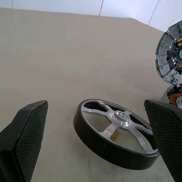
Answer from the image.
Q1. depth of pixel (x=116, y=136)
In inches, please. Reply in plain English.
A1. About 5.3 inches.

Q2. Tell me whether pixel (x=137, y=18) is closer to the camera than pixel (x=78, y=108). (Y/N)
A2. N

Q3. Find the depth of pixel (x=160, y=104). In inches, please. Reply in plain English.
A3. Close to 3.4 inches.

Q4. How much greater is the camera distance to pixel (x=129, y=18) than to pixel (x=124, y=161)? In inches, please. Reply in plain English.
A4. My estimate is 27.1 inches.

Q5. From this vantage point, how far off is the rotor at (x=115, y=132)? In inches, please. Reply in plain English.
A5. About 5.1 inches.

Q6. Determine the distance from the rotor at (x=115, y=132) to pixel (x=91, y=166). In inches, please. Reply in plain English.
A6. I get 1.5 inches.

